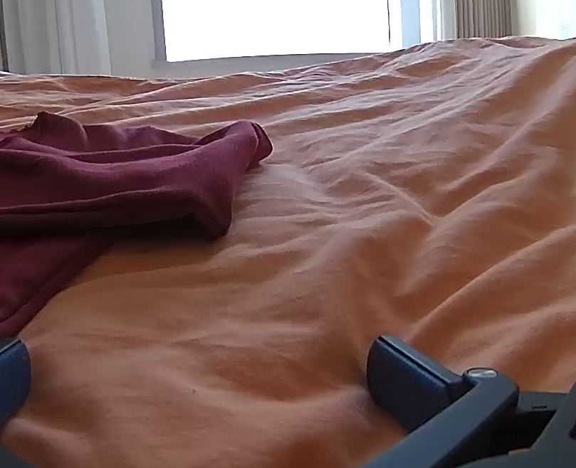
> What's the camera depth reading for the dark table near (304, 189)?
I can't spot any dark table.
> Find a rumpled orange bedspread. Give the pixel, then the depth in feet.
(443, 186), 0.9 ft
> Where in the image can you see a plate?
The camera can't see the plate from here.
